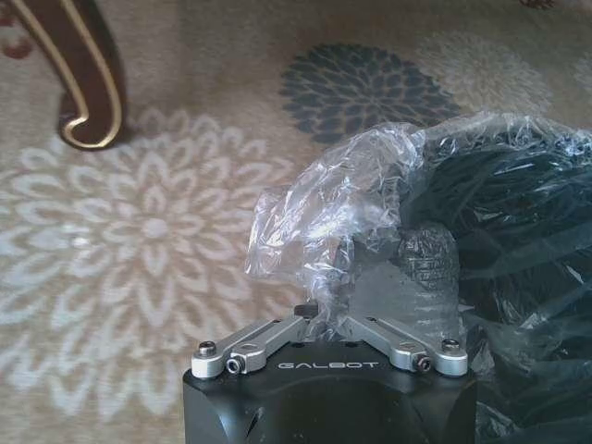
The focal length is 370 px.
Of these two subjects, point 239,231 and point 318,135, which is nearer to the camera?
point 239,231

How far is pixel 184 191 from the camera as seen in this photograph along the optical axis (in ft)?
1.71

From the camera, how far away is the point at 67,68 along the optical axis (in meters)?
0.41

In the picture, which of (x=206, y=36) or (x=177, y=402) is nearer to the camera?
(x=177, y=402)

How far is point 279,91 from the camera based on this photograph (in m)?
0.67

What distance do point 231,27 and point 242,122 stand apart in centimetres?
27.5

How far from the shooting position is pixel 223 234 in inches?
19.53

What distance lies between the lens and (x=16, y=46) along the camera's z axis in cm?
59.8

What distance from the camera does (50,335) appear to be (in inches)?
15.40

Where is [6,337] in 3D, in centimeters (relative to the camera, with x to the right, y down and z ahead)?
(-30.8, 11.7, 38.2)

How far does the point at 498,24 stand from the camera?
99.5 cm

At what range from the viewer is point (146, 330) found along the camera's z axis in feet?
1.36

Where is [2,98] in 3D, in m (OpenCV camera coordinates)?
(-0.442, -0.192, 0.540)

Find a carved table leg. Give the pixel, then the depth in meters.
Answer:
(89,83), 0.437 meters

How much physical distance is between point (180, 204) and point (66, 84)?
0.642ft

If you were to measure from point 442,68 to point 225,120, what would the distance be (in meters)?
0.53

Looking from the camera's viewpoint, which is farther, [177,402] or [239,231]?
[239,231]

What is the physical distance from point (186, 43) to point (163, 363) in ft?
1.91

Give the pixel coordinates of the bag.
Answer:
(325, 208)
